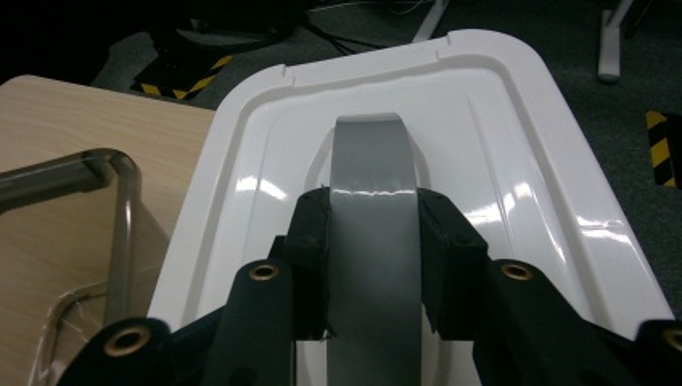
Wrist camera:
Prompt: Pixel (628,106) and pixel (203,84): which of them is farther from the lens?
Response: pixel (203,84)

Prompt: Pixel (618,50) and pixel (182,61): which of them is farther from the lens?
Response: pixel (182,61)

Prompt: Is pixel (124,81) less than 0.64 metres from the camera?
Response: nope

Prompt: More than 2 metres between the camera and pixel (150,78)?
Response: nope

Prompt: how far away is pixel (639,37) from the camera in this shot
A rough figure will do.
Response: 1.5 metres

